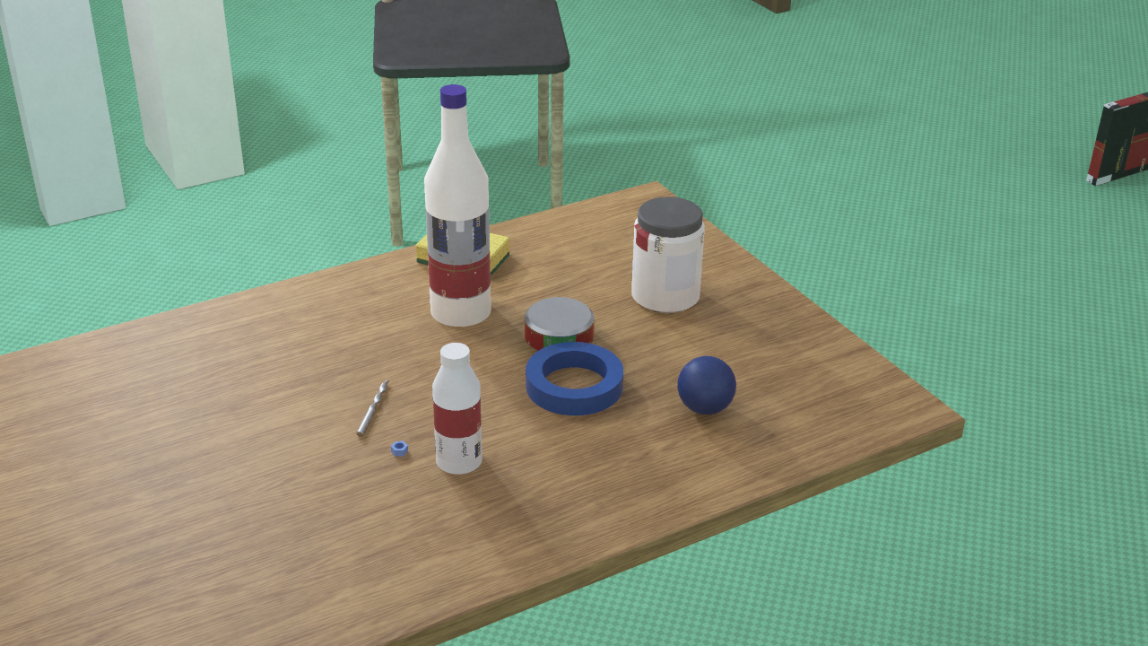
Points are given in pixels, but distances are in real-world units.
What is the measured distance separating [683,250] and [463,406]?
40.3cm

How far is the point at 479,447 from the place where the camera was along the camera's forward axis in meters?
1.564

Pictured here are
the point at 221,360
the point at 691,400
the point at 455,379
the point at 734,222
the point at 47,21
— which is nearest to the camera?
the point at 455,379

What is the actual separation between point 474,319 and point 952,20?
332.9cm

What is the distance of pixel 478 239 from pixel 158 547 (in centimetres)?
52.7

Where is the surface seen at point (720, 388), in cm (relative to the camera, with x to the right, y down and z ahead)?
(16.3, 7.3, 161.9)

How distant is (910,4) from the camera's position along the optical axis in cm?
480.3

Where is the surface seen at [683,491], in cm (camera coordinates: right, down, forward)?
(11.7, 17.9, 154.7)

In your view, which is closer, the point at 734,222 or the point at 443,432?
the point at 443,432

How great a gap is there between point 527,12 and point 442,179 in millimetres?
1868

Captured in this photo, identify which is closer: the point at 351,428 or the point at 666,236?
the point at 351,428

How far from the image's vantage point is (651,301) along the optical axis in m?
1.822

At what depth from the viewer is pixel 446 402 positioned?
4.966ft

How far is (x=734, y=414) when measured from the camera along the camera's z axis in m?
1.661

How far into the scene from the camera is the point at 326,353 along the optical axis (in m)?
1.751

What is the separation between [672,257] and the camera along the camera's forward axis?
1.781m

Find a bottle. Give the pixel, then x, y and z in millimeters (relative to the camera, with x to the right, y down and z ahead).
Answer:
(457,221), at (-137, -120, 1719)

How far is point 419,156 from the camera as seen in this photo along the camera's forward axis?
12.608 feet
